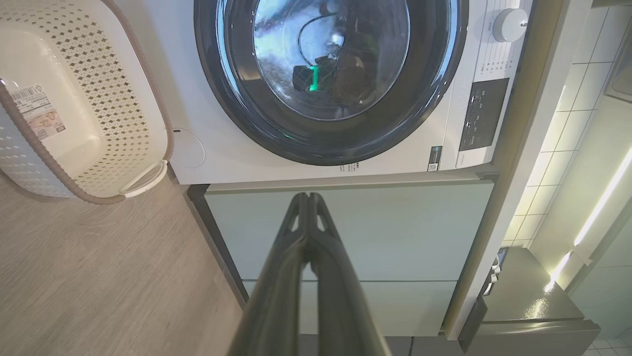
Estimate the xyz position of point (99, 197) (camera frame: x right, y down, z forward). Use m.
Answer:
(-0.309, 0.038, 0.341)

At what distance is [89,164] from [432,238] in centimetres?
85.4

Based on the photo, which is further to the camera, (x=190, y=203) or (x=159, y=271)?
(x=190, y=203)

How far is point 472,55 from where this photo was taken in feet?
1.482

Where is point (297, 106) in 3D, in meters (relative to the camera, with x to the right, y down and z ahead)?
(-0.037, -0.146, 0.547)

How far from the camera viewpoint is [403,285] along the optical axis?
2.824ft

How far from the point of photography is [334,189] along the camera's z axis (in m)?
0.648

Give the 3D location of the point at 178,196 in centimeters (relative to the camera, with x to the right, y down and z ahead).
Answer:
(-41.2, 7.6, 73.3)

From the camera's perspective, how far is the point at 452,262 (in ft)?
2.551

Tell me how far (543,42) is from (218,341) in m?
1.281

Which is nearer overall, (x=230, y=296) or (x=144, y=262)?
(x=144, y=262)

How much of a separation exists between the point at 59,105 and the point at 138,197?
25.2 cm

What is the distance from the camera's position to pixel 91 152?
465 millimetres

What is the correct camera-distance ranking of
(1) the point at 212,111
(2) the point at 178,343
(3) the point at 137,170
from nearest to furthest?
1. (3) the point at 137,170
2. (1) the point at 212,111
3. (2) the point at 178,343

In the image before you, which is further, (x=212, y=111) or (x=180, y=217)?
(x=180, y=217)

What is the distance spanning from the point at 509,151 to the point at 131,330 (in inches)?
38.49

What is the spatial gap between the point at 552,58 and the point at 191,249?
1.017 m

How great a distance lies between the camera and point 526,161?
21.21 inches

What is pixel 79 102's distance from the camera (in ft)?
1.473

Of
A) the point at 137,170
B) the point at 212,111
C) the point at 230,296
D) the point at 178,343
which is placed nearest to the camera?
the point at 137,170

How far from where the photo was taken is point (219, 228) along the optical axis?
0.788 meters

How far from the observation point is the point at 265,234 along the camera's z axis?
0.775 meters

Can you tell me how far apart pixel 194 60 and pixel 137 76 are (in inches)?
4.58
